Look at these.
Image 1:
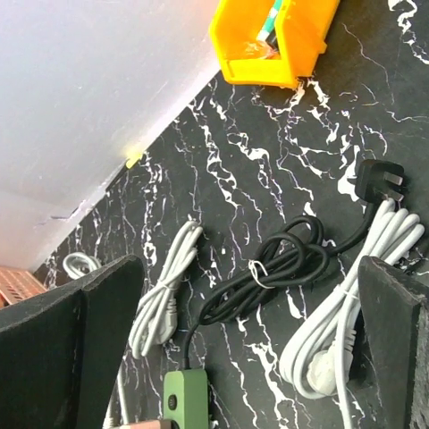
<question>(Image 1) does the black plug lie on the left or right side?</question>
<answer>Right.</answer>
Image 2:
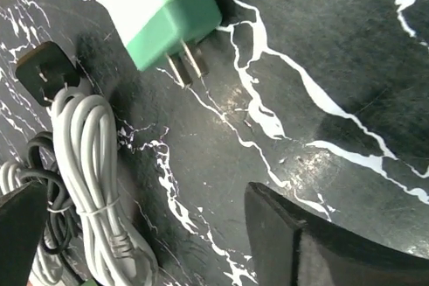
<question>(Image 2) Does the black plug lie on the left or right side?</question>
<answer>Left.</answer>
